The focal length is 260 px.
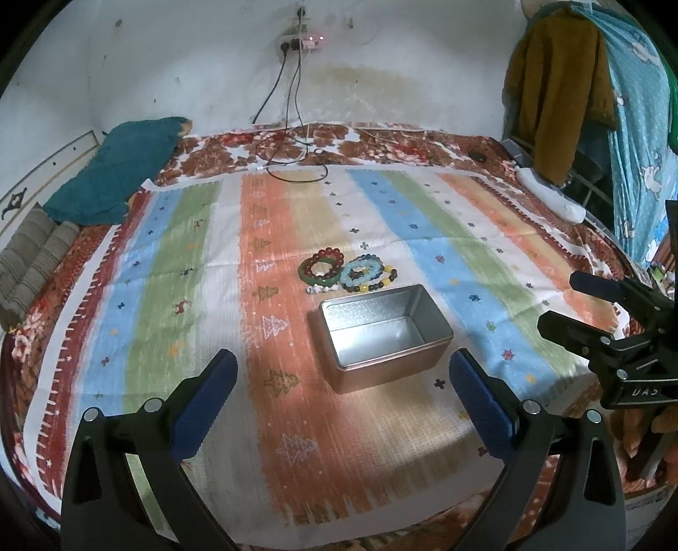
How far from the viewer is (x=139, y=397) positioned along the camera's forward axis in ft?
0.741

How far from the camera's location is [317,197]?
2.029ft

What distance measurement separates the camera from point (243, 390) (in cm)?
26.3

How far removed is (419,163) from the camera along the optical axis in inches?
35.73

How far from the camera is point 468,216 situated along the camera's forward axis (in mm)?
644

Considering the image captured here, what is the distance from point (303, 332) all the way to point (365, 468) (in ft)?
0.627

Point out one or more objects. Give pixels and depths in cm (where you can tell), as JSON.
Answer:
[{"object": "teal blanket", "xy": [123, 169]}, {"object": "open metal tin", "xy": [384, 335], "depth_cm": 34.3}, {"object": "striped cloth", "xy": [445, 262], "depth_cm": 47.9}]

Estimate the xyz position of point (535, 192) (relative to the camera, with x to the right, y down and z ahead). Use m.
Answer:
(0.853, -0.386, 0.876)

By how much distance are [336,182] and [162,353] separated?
598mm

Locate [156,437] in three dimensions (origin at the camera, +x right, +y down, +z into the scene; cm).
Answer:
(-5.4, 4.5, 5.0)

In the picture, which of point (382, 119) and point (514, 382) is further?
point (382, 119)

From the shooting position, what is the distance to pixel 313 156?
0.823m

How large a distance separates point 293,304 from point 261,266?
0.328 feet

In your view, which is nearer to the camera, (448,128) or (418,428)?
(418,428)

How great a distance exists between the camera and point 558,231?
0.687 metres

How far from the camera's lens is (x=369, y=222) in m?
0.554

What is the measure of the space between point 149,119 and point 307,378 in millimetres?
1191

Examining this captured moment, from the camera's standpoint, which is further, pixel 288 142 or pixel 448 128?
pixel 448 128
